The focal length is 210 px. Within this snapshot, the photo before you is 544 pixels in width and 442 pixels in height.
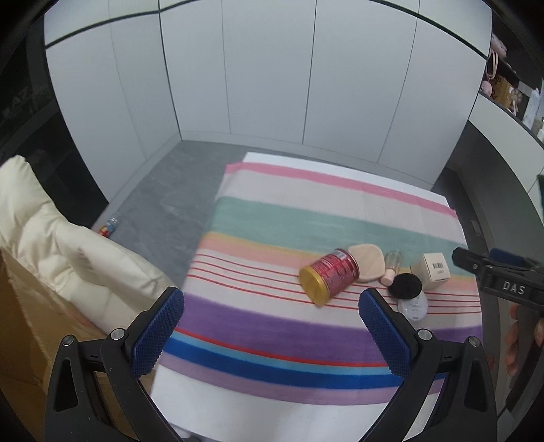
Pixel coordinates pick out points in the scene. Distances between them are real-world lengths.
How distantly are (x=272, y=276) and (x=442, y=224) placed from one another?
0.407m

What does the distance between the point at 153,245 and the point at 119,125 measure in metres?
0.682

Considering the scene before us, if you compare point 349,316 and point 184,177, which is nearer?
point 349,316

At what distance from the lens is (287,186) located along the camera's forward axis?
1.326 ft

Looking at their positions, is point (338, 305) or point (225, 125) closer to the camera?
point (338, 305)

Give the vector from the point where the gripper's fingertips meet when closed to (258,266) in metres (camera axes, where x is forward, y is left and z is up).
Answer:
(0.170, 0.017, -0.019)

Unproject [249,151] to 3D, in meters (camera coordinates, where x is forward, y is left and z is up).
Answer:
(1.254, 0.133, 0.491)

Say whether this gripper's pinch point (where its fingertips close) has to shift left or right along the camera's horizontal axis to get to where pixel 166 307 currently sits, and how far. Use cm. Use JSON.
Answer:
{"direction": "left", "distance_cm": 5.0}

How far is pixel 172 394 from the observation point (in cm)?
18.4

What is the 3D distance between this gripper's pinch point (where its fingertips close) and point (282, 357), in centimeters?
15.8

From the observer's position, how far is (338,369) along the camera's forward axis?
0.214m

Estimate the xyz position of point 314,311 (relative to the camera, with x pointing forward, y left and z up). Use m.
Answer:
(0.263, -0.060, -0.111)

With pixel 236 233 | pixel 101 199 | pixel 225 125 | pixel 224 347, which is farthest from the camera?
pixel 225 125

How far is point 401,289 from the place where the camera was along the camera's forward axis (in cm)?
25.2

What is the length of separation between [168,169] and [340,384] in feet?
4.364

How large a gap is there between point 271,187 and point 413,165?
1103 mm

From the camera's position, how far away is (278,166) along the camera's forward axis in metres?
0.440

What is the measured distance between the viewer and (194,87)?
1.012 meters

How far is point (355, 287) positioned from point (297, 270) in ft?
0.303

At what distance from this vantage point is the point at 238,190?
394mm

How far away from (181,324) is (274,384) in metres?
0.144

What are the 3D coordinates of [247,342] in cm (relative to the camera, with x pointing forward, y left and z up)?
(23.7, 3.0, -14.3)

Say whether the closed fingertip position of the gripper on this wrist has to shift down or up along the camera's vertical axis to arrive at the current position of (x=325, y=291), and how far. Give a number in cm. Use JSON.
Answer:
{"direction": "down", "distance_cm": 3.7}

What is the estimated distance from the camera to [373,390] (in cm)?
19.0

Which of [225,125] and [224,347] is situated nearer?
[224,347]

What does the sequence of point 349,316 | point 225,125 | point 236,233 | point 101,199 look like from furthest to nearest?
point 225,125 > point 101,199 > point 236,233 > point 349,316

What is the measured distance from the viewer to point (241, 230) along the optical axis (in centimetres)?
33.8
